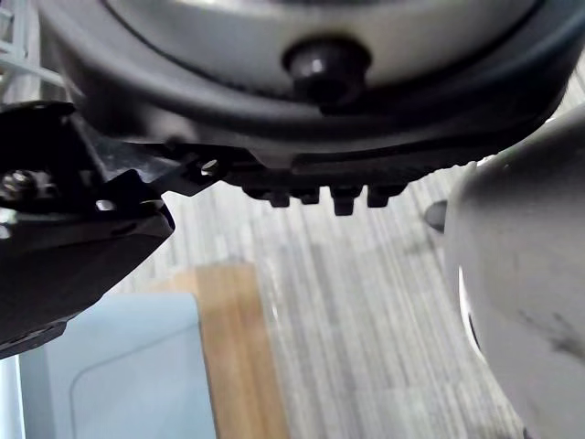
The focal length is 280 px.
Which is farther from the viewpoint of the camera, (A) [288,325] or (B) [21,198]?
(A) [288,325]

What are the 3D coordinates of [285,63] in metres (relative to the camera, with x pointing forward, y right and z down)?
(0.047, -0.002, -0.027)

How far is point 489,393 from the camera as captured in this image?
1.837ft

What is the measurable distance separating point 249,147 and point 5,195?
5.7 cm

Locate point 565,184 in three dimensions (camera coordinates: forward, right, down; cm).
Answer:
(9.6, 9.3, -1.4)

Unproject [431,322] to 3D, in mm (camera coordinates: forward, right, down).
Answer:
(605, 292, 217)

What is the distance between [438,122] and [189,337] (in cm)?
69.8

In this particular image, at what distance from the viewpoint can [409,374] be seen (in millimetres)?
638

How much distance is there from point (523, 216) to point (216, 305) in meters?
0.717

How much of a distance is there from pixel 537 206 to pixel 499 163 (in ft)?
0.103

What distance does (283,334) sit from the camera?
807 mm

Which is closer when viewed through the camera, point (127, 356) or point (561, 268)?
point (561, 268)

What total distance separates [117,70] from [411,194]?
24.43 inches

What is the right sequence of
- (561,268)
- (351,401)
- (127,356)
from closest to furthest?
(561,268) < (127,356) < (351,401)

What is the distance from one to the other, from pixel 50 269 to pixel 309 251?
26.70 inches

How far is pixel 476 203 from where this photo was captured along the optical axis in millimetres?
140

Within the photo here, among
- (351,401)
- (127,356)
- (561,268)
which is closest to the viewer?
(561,268)

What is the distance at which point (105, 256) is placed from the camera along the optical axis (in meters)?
0.081

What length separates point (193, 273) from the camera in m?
0.692

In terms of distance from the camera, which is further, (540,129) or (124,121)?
(540,129)

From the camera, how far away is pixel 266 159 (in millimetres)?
68

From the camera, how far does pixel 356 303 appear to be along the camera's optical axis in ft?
2.253

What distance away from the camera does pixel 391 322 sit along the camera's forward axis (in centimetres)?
64.8
